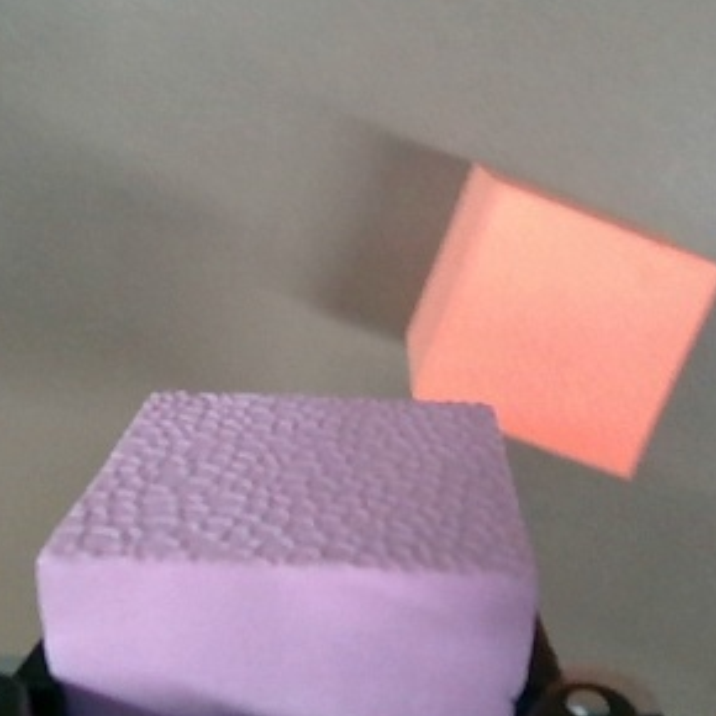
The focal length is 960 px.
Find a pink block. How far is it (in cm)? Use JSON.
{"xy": [287, 588], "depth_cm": 11.3}
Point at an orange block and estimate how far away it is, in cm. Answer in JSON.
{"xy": [561, 319], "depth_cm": 23.9}
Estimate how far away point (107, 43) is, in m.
0.289
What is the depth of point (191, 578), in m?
0.112
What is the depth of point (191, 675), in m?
0.116
